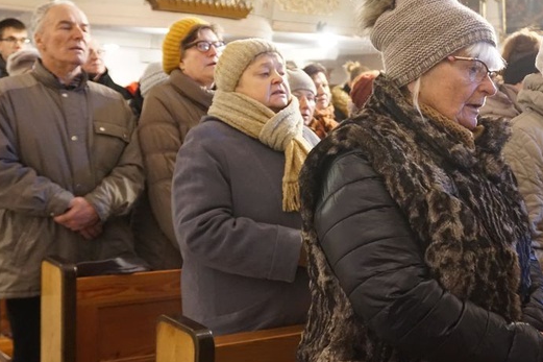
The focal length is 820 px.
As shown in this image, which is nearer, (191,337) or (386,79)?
(386,79)

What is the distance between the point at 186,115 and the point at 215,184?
29.7 inches

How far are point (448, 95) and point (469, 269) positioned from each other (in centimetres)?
32

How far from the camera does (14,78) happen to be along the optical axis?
9.15 ft

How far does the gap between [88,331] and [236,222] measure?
77 centimetres

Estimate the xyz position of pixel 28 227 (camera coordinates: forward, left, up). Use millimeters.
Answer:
(2757, 810, -157)

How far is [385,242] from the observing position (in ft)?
4.16

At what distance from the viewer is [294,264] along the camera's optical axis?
200 centimetres

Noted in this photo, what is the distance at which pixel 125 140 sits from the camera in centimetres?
290

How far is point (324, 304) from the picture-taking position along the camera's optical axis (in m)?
1.40

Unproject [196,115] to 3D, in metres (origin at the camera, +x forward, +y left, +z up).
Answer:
(2.75, 0.25, 0.22)

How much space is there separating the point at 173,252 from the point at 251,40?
0.94 meters

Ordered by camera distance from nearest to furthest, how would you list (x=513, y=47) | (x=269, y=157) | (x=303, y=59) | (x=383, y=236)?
(x=383, y=236)
(x=269, y=157)
(x=513, y=47)
(x=303, y=59)

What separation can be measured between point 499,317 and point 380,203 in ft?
0.85

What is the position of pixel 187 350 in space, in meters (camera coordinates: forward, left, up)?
(1.76, 0.18, -0.36)

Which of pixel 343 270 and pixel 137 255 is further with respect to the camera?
pixel 137 255

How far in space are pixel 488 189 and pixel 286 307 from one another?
2.62 feet

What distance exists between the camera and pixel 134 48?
401 inches

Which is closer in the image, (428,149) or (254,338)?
(428,149)

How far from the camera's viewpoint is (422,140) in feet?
4.51

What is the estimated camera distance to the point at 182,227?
2.04 meters

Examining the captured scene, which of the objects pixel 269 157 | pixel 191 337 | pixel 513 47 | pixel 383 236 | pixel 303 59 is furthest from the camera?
pixel 303 59

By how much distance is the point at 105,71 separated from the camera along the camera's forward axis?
3982 millimetres
